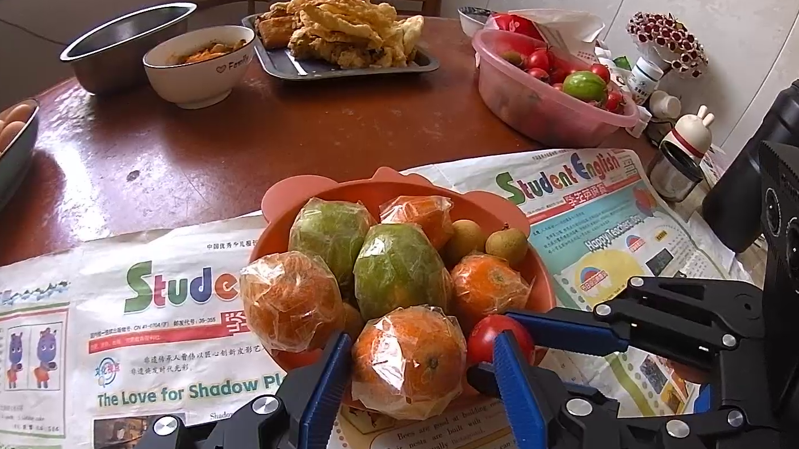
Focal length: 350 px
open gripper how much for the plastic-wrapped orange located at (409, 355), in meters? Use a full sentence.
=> Measured across, the plastic-wrapped orange located at (409, 355) comes to 0.039 m.
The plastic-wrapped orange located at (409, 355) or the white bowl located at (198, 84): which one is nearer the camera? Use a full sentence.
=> Between the plastic-wrapped orange located at (409, 355) and the white bowl located at (198, 84), the one closer to the camera is the plastic-wrapped orange.
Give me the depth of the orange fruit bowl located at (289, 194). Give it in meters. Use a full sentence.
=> Seen from the camera, the orange fruit bowl located at (289, 194) lies at a depth of 0.184 m.
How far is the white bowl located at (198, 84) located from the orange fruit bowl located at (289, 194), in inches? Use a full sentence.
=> Taking depth into account, the white bowl located at (198, 84) and the orange fruit bowl located at (289, 194) are 6.6 in apart.
